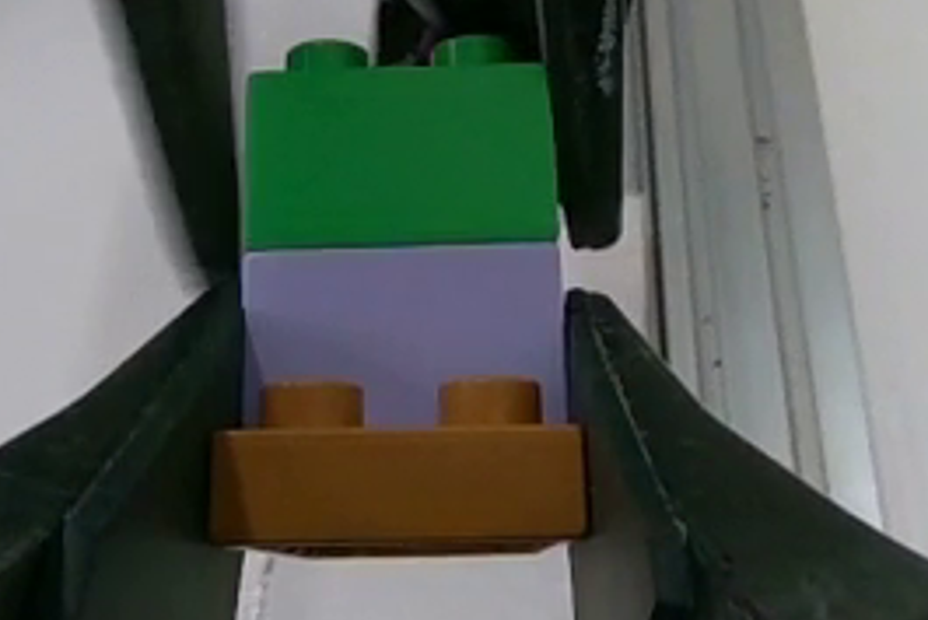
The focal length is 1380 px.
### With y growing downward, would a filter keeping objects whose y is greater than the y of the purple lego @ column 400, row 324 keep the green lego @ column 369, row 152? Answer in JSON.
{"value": "no"}

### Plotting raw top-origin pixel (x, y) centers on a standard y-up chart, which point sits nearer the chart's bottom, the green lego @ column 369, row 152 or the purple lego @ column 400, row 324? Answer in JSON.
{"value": "the green lego"}

